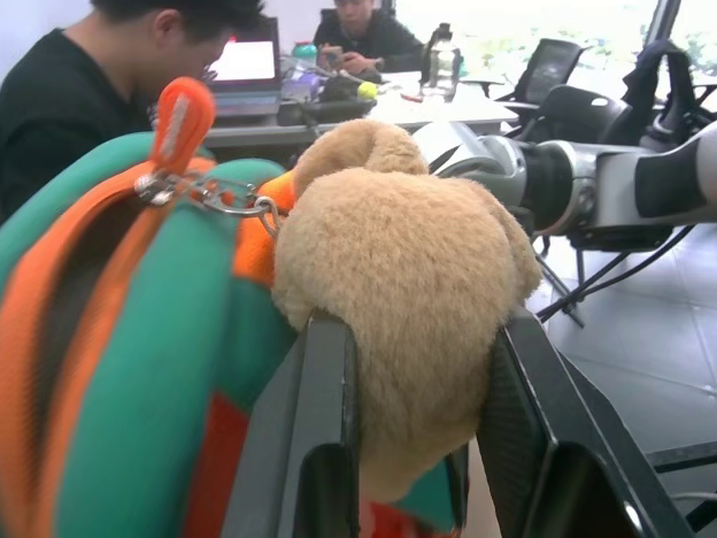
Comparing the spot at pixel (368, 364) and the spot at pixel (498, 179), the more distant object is the spot at pixel (498, 179).
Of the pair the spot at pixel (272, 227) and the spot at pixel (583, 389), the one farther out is the spot at pixel (272, 227).
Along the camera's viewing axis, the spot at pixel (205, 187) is 11.7 cm out.
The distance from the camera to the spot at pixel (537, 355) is 6.9 cm.
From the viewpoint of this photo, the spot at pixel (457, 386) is 7.6 cm away.
